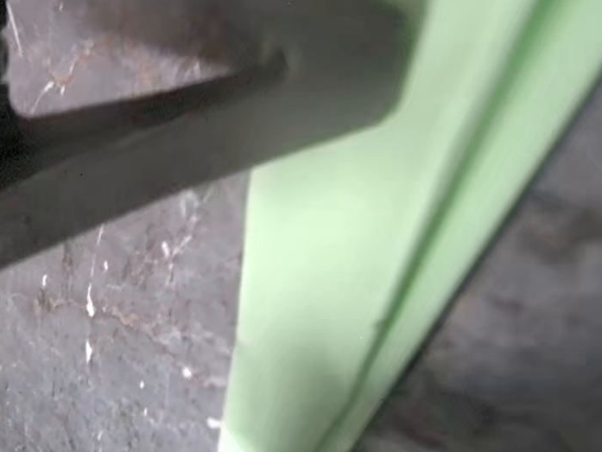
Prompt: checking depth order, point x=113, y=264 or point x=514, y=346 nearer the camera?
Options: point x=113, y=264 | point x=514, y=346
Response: point x=514, y=346

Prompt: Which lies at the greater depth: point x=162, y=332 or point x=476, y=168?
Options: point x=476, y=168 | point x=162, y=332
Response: point x=162, y=332

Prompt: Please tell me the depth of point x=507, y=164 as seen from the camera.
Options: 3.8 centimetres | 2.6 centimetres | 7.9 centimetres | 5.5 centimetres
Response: 7.9 centimetres

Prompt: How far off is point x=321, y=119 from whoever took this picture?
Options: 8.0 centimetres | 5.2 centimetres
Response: 8.0 centimetres

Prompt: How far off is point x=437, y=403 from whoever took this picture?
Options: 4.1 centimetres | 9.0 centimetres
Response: 9.0 centimetres

